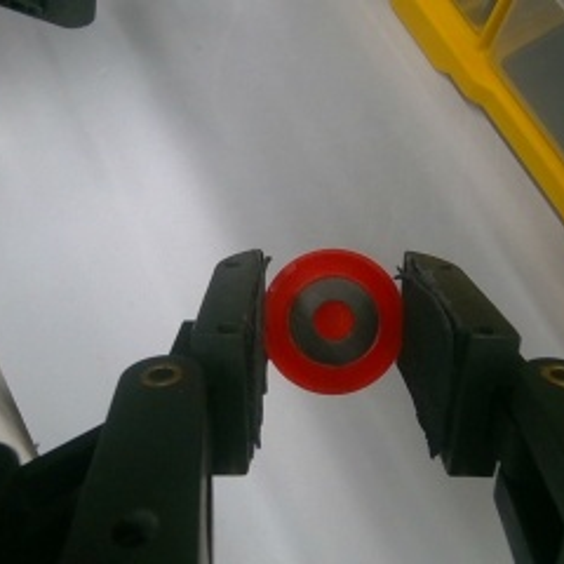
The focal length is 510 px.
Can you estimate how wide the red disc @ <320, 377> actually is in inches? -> Around 0.9 inches.
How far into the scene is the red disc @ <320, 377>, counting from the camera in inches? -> Around 3.4 inches.
